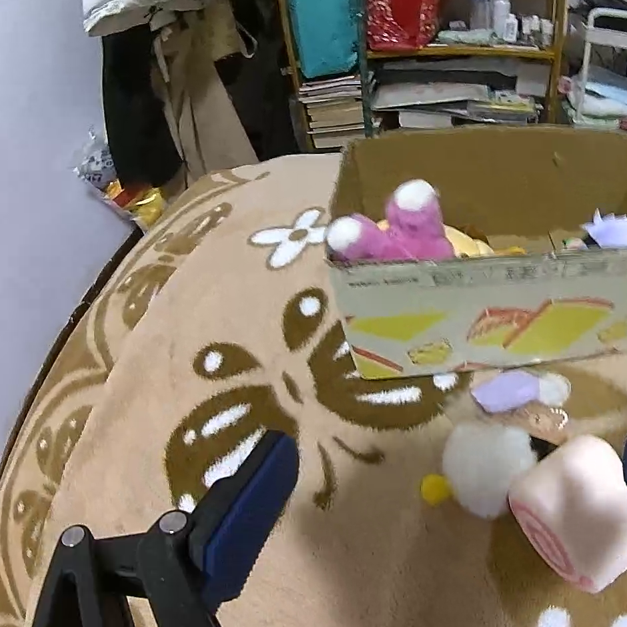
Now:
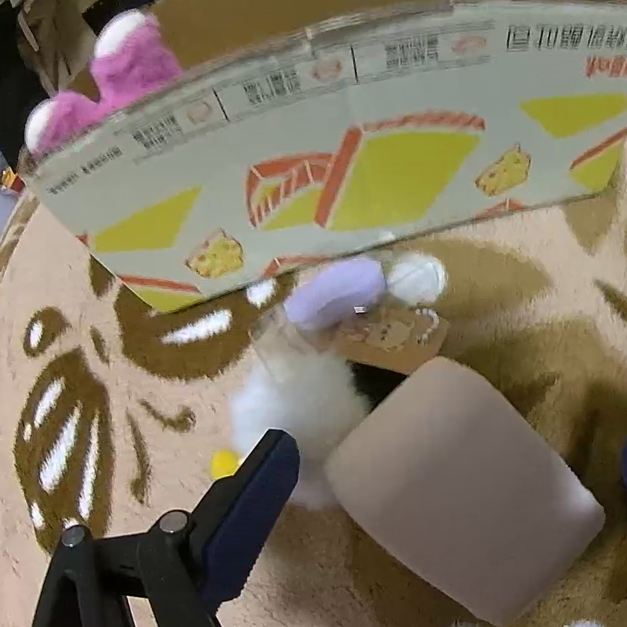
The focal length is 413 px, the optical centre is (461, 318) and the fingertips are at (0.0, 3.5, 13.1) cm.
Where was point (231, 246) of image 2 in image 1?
[444, 348]
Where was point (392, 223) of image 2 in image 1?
[542, 352]
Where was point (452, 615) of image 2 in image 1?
[550, 601]
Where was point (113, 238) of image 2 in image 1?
[371, 324]
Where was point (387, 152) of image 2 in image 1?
[560, 315]
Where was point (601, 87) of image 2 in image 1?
out of view
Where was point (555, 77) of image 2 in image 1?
out of view
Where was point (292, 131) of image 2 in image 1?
[517, 295]
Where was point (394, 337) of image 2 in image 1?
[543, 423]
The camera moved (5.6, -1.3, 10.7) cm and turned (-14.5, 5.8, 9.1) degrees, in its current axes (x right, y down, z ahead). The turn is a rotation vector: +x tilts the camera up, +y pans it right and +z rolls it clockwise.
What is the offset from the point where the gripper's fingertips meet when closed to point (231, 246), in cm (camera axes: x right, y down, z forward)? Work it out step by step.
Match in image 1: (444, 348)
Lens distortion: too large to triangulate
Depth by eye ~ 14.9 cm
Right of the camera ~ -9.5 cm
Down from the camera ~ -2.9 cm
Offset = (right, down, depth) - fingertips = (-9.5, -2.9, 14.9) - (0.0, 3.5, 13.1) = (-9.5, -6.4, 1.8) cm
Between the fingers? no
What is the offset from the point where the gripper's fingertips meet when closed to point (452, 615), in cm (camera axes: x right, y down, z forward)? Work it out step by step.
Match in image 1: (550, 601)
Lens distortion: noticeable, but triangulation still works here
Corrected for the turn = (550, 601) rotated by (14.5, -5.8, -9.1) degrees = (529, 453)
Parallax in y = 453 - 615 = -162 px
Pixels from centre = 453 - 318 = 135 px
Depth = (focal length * move down - pixels from centre * move ahead) / parallax = (413 * (-1.3) - 135 * 10.7) / (-162) = (-536.9 - 1444.5) / (-162) = -1981.4 / (-162) = 12.2 cm
Right of the camera ~ -0.3 cm
Down from the camera ~ 10.9 cm
Offset = (right, down, depth) - fingertips = (-0.3, 10.9, 12.2) - (0.0, 3.5, 13.1) = (-0.3, 7.4, -0.9) cm
Between the fingers? no
